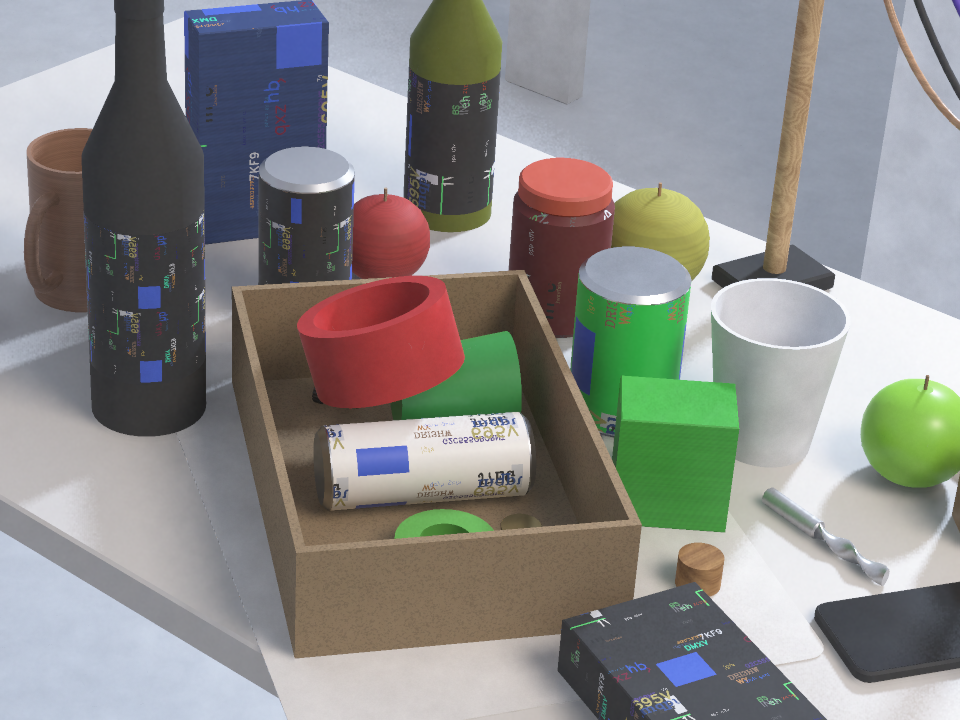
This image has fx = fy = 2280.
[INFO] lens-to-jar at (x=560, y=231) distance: 1.58 m
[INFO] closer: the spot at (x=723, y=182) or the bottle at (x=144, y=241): the bottle at (x=144, y=241)
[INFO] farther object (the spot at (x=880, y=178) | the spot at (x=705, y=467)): the spot at (x=880, y=178)
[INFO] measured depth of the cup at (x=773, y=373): 1.46 m
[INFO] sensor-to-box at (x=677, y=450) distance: 1.41 m
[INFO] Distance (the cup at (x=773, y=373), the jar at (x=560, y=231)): 0.20 m
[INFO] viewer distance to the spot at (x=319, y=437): 1.41 m
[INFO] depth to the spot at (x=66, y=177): 1.57 m
